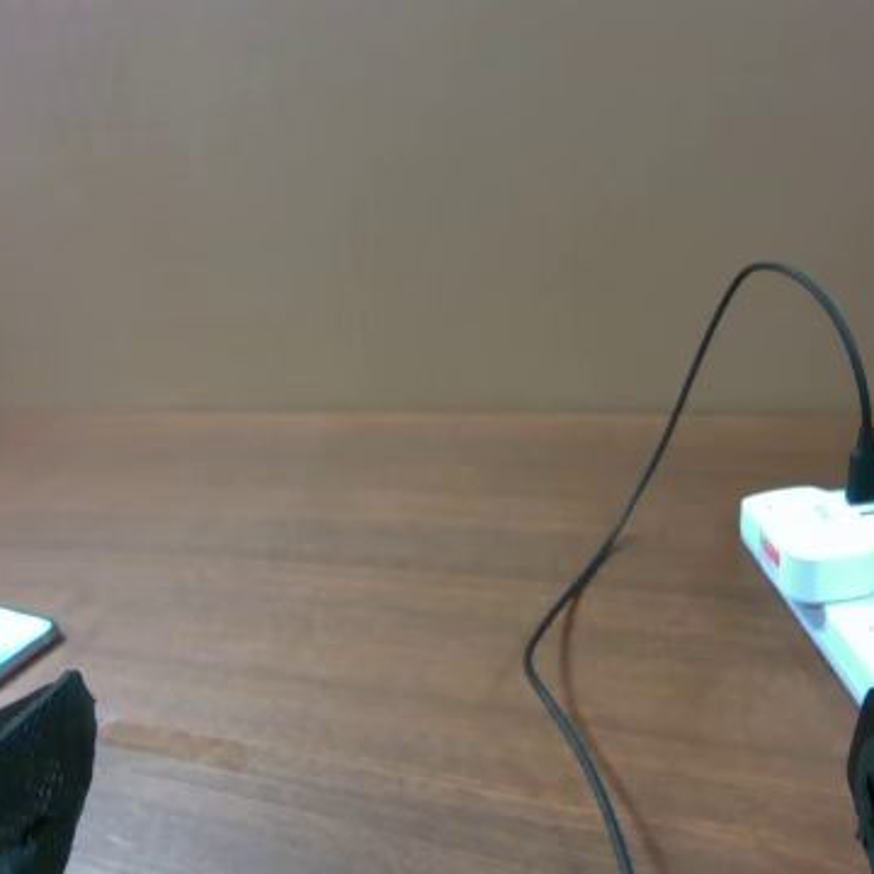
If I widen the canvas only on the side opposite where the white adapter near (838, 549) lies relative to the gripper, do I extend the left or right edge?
Left

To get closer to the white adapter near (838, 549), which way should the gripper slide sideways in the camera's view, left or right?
Right

